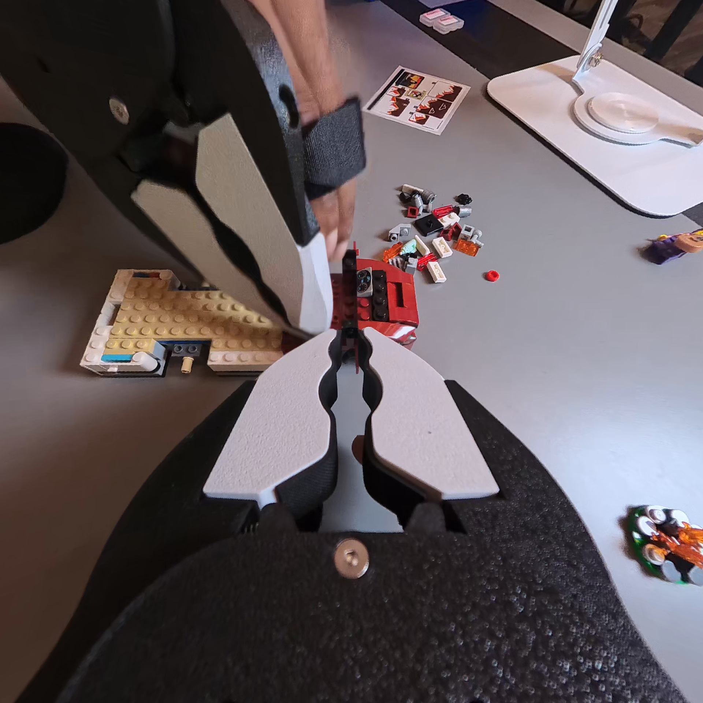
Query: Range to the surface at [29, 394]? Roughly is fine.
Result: 17 cm.
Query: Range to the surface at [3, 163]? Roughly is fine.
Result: 22 cm.
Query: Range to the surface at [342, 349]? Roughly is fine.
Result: 15 cm.
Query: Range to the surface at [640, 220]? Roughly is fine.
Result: 24 cm.
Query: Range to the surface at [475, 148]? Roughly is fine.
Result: 27 cm.
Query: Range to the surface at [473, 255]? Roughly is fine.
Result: 22 cm.
